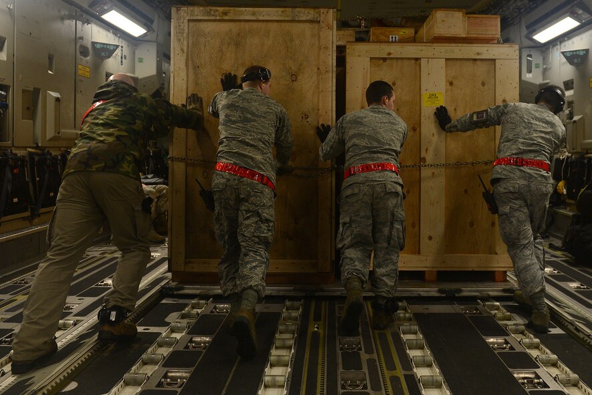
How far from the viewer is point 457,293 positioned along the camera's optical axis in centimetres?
402

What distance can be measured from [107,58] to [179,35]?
12.1 ft

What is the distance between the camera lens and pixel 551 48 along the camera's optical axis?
775cm

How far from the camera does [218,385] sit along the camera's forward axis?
249cm

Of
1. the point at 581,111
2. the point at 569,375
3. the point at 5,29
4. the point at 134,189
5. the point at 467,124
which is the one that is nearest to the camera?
the point at 569,375

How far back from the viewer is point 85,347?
2943mm

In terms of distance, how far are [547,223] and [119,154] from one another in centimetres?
746

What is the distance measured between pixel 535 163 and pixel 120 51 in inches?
286

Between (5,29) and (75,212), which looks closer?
(75,212)

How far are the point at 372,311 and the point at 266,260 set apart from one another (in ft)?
3.79

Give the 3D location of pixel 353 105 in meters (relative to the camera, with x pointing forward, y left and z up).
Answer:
(4.29, -0.61, 0.96)

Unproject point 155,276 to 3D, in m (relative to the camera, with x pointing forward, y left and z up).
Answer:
(4.91, 1.69, -0.95)

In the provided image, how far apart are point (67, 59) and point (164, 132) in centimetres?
384

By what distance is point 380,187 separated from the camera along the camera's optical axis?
335 cm

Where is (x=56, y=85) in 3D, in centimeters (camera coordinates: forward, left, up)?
(598, 350, 163)

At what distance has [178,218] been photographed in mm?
4195

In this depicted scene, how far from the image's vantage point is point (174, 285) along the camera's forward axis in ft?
13.8

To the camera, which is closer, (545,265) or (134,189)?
(134,189)

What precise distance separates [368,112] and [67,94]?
501 cm

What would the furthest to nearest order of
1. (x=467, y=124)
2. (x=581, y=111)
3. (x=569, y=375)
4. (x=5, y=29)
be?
1. (x=581, y=111)
2. (x=5, y=29)
3. (x=467, y=124)
4. (x=569, y=375)

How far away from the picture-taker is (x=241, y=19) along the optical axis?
413cm

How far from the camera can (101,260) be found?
557 cm

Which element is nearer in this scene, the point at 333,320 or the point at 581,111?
the point at 333,320
